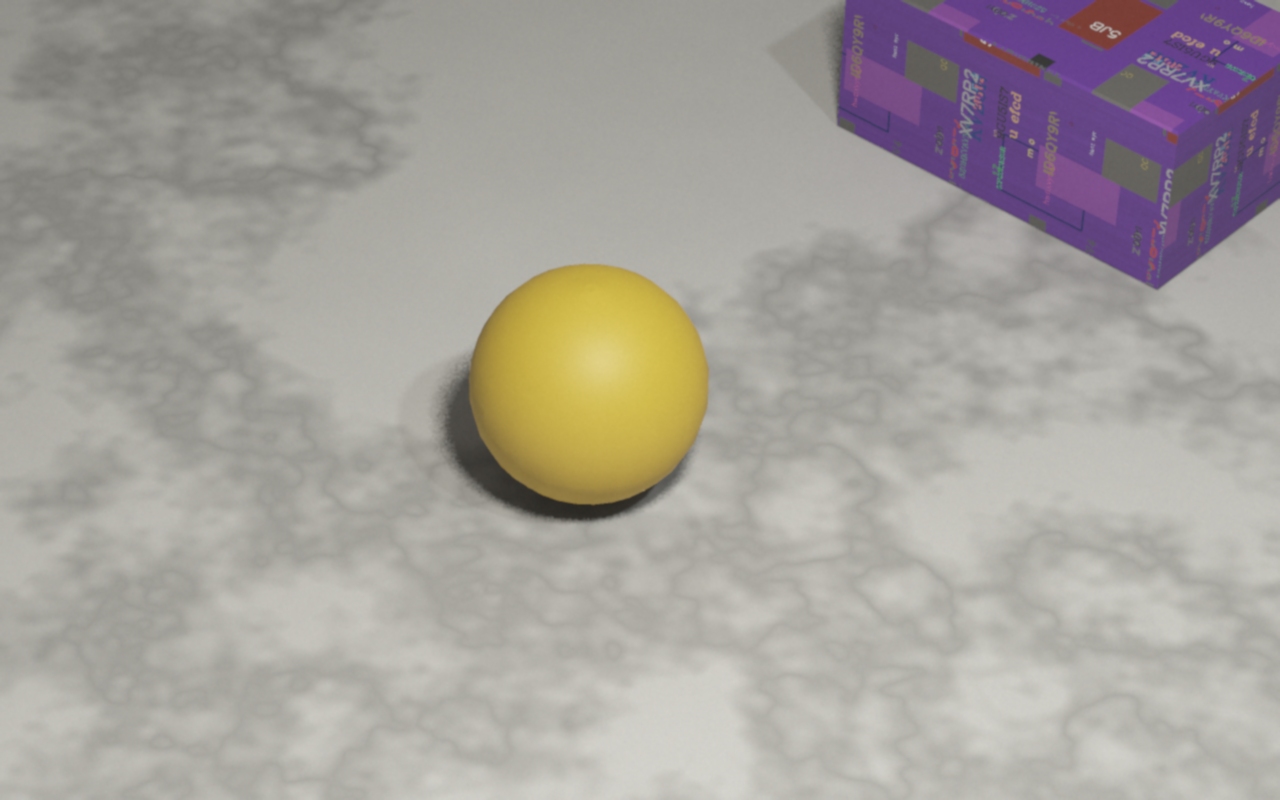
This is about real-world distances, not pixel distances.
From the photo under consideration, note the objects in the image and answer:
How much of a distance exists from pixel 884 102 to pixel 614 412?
21.1 cm

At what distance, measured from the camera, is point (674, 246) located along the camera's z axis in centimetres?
118.4

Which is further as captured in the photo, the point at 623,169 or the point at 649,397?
the point at 623,169

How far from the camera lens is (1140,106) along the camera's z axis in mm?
1146

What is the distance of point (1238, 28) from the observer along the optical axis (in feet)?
3.87

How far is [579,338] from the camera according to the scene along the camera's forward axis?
1.05 metres

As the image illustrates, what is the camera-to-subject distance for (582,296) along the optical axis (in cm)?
105.5

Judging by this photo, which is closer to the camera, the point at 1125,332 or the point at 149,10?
the point at 1125,332

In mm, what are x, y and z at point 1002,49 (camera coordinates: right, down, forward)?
(109, -105, 1169)

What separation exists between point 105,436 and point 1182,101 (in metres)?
0.33

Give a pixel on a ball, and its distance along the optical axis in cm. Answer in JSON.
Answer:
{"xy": [589, 383], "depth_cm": 104.5}

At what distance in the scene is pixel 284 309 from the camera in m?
1.16

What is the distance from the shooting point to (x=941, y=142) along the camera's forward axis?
3.956ft

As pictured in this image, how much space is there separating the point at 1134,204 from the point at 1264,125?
0.05 m

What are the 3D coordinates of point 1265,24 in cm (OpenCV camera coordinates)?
(19.0, -11.4, 118.1)

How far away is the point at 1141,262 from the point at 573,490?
0.694 feet

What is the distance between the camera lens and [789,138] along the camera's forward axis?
1.23m

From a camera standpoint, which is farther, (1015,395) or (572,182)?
(572,182)
